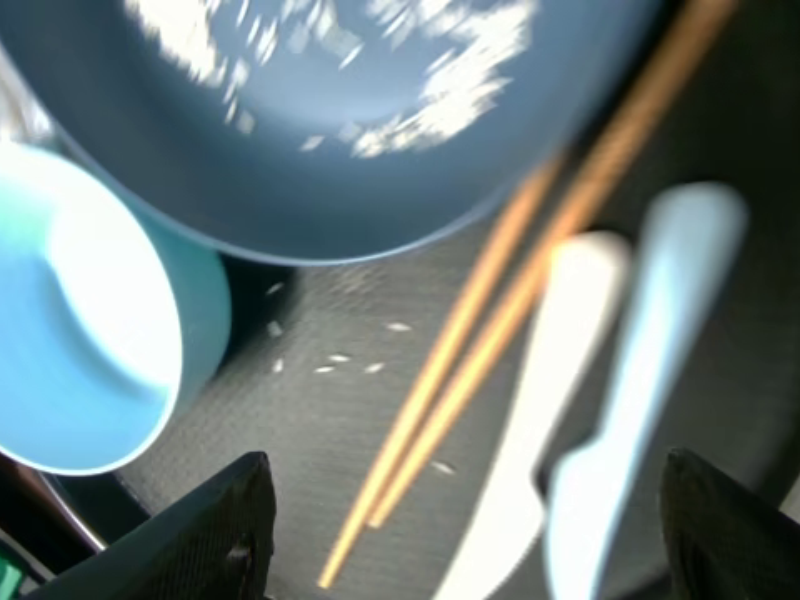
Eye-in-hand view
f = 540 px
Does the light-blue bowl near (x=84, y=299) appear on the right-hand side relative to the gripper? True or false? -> False
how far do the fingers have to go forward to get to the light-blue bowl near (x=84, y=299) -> 0.141 m ahead.
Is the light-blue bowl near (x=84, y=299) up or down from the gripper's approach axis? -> It's down.
